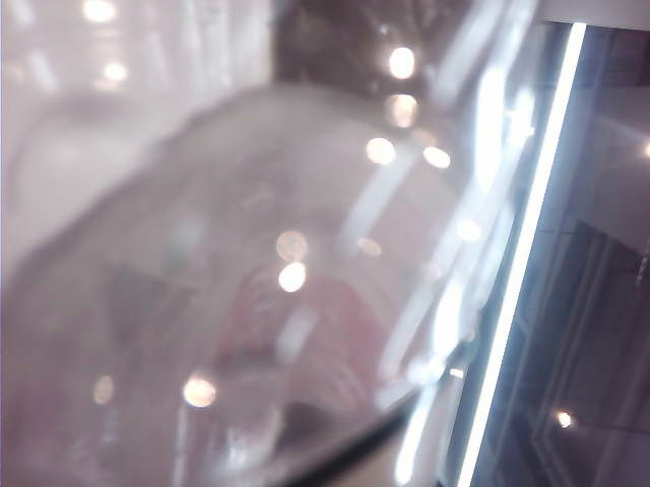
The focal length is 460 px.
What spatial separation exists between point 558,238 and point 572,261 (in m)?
0.18

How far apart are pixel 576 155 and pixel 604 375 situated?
155.7 centimetres

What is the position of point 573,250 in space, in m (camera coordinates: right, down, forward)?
(1.656, 0.055, 3.170)

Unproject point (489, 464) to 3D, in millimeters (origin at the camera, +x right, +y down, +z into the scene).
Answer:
(1291, 1815, 3789)

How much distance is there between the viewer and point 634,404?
313.0 centimetres

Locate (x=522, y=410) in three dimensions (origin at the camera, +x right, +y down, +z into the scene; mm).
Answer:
(1494, 1313, 3618)

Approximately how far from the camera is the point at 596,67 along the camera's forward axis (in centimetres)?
284.9

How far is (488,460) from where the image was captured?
12.446 ft

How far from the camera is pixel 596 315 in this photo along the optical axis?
3213mm

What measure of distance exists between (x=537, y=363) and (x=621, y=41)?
2252mm

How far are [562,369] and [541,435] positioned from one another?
0.58 meters

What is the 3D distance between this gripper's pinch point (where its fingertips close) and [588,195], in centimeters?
338.8

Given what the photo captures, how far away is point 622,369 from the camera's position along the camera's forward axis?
10.421 feet

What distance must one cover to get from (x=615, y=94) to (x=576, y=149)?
0.38 m

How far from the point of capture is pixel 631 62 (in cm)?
274.4

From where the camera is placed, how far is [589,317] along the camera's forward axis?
10.635 feet

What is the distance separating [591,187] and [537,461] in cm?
215.3

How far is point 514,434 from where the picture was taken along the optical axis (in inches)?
144.72

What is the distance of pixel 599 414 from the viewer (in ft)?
10.83
